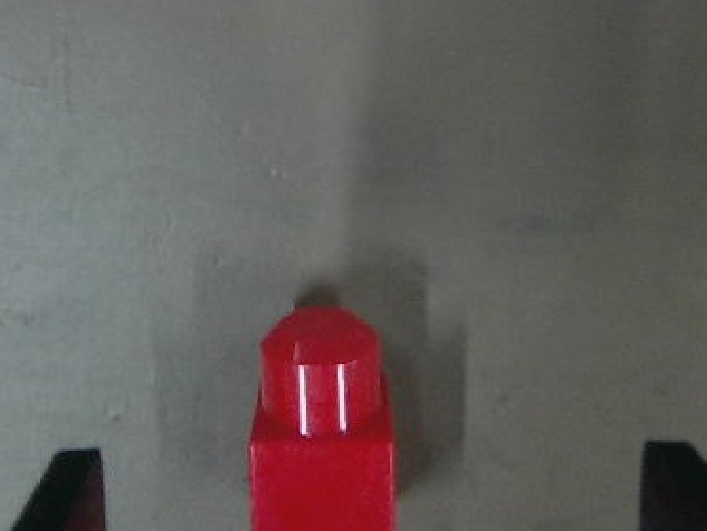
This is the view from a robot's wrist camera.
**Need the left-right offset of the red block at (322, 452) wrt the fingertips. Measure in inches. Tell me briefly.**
Close to 0.3 inches left.

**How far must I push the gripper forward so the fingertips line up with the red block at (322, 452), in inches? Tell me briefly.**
1.0 inches ahead.

